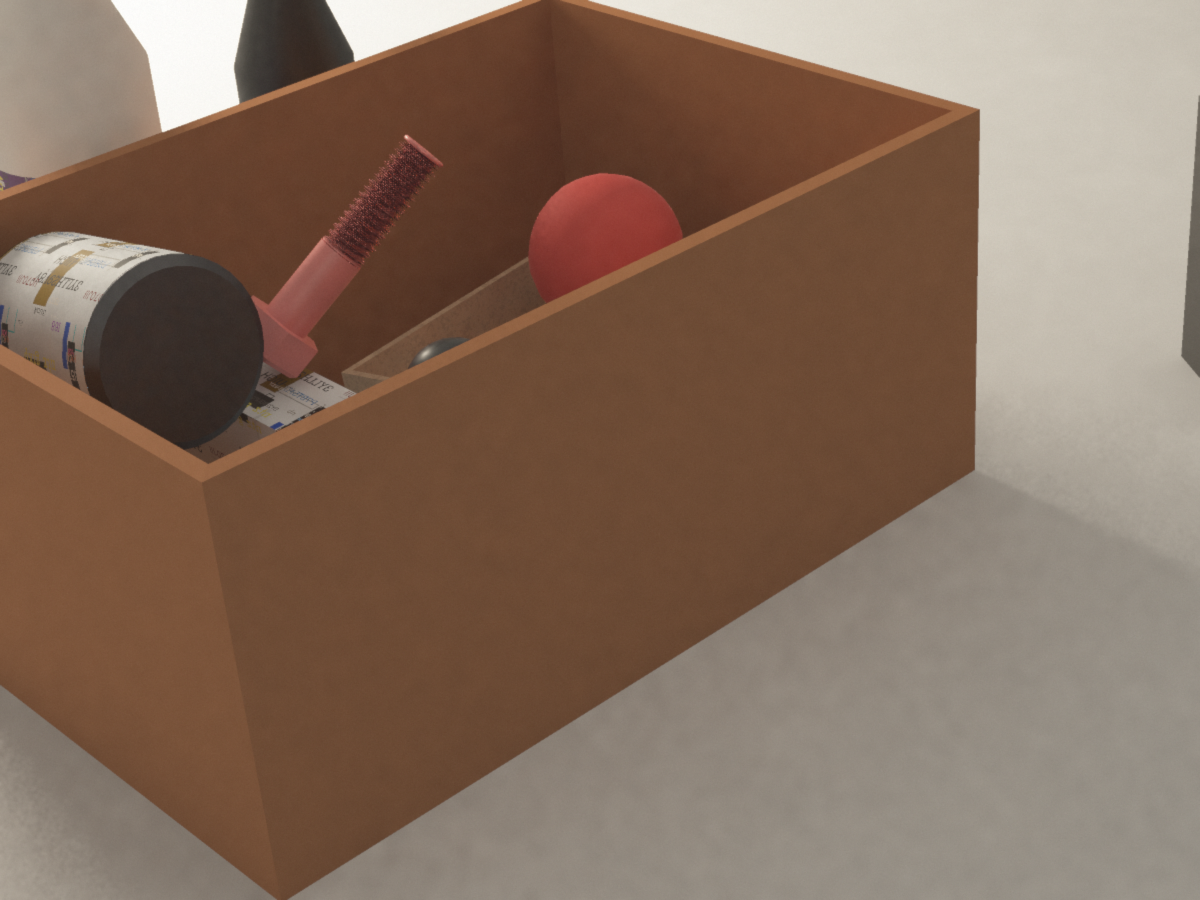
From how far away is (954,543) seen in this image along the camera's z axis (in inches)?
36.54

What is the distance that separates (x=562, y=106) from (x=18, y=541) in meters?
0.388

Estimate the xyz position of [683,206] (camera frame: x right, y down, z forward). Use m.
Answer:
(0.039, -0.115, 1.042)

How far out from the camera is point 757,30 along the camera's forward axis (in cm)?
149.1

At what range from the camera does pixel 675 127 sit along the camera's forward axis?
102.4cm

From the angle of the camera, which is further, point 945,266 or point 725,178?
point 725,178

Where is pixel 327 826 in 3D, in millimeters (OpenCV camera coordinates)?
(-95, 131, 766)

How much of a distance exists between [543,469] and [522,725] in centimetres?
10.3

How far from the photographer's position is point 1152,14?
4.797 ft

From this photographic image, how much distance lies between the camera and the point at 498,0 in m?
1.585

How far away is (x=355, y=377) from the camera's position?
0.929 m

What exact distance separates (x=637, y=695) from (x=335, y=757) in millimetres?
142

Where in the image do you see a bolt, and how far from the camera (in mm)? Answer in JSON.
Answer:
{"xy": [338, 260], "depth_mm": 871}

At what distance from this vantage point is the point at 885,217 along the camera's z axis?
34.37 inches

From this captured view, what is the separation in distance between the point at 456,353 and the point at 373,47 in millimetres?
821

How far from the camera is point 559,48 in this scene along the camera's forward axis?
3.489ft

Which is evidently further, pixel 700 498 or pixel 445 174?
pixel 445 174

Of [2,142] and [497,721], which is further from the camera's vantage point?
[2,142]
